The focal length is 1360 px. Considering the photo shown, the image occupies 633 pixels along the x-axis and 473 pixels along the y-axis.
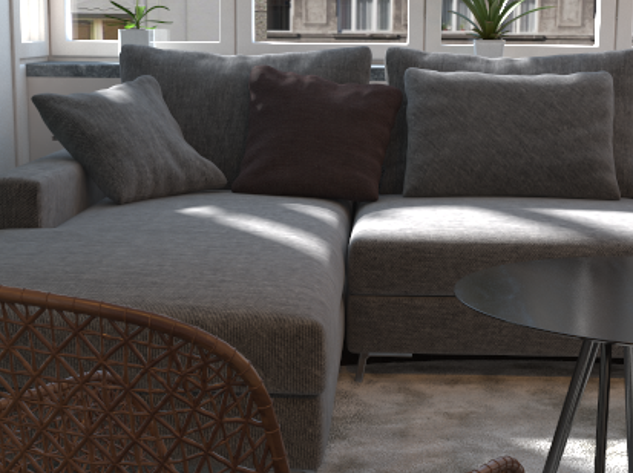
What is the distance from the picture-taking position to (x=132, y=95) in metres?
4.19

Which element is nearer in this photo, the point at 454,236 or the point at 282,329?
the point at 282,329

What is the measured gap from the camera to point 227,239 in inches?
130

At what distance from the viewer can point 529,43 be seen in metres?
57.9

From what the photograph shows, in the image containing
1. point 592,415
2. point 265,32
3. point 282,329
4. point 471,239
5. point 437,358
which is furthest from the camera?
point 265,32

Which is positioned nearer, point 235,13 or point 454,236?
point 454,236

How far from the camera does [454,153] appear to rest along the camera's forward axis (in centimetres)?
414

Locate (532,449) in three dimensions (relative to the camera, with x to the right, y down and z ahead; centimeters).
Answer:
(49, 49, 308)

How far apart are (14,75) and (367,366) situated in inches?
64.9

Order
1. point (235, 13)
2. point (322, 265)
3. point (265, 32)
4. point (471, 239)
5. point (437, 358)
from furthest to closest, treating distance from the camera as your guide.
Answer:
point (265, 32)
point (235, 13)
point (437, 358)
point (471, 239)
point (322, 265)

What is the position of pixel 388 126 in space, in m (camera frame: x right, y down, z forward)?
(0.23, -0.34, 4.25)

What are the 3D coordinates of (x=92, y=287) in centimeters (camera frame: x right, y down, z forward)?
(-46, 10, 276)

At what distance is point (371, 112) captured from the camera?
423 centimetres

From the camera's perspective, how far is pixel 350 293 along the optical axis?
3.63 meters

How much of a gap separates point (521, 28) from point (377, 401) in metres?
56.0

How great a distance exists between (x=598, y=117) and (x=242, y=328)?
1.96 m

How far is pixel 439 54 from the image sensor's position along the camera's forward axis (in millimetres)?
4435

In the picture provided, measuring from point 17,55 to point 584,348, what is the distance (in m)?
2.69

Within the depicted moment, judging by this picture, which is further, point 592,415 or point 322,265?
point 592,415

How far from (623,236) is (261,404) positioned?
247 centimetres

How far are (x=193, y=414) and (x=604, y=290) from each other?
4.76 ft

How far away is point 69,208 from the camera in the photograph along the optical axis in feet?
12.6

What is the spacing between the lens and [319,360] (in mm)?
2598
